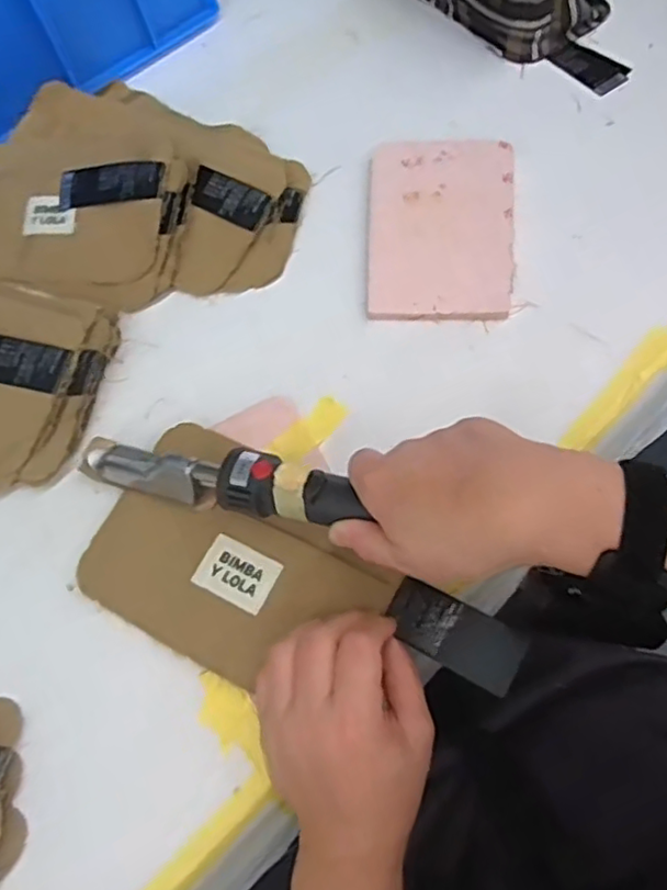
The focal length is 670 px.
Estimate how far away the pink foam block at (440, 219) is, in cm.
53.0
